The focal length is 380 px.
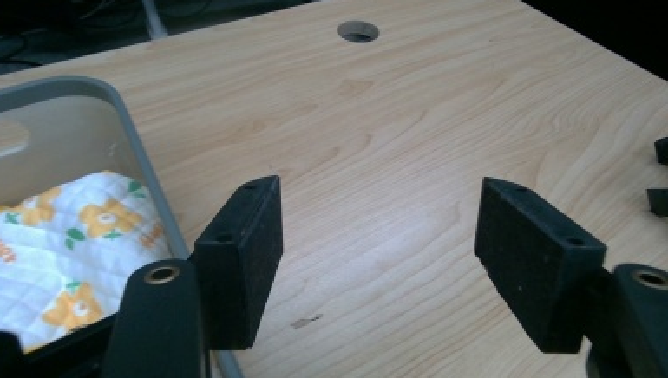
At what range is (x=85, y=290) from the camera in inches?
8.08

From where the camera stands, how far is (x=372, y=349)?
0.724 feet

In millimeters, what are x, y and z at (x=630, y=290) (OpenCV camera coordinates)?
(48, 17, 60)

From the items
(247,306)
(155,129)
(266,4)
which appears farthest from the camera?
(266,4)

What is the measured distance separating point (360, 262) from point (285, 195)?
0.078 m

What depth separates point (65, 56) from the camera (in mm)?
1452

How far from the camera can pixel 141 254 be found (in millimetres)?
205

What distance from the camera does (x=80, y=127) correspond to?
0.787 feet

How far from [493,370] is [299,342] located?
114 millimetres

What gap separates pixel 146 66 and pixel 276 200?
0.352 meters

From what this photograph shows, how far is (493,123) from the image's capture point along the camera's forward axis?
347 millimetres

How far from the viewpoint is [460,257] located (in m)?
0.260

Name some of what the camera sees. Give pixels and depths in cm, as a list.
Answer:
- cloth (58, 250): 21.3 cm

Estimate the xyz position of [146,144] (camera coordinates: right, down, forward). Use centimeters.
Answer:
(-15.5, -3.7, 31.3)

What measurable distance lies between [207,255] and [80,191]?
19.4 centimetres

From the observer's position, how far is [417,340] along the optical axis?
0.735 feet

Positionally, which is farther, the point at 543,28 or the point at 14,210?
the point at 543,28

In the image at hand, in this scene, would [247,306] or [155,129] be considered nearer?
[247,306]
